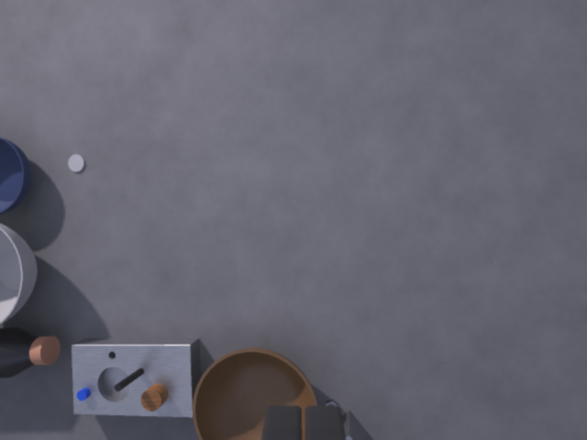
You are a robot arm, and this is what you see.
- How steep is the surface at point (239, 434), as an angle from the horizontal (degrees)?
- 41°
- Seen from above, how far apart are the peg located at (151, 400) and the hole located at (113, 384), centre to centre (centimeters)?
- 5 cm
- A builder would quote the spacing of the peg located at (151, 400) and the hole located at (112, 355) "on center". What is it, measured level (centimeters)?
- 7 cm
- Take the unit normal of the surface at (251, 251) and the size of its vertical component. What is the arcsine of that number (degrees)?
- 90°
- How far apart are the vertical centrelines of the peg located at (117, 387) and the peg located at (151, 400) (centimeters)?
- 3 cm
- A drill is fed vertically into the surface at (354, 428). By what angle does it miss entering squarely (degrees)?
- 90°
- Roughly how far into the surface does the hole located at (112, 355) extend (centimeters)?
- 1 cm
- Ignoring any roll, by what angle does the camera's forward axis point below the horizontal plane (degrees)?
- 82°
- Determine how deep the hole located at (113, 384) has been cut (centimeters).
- 1 cm
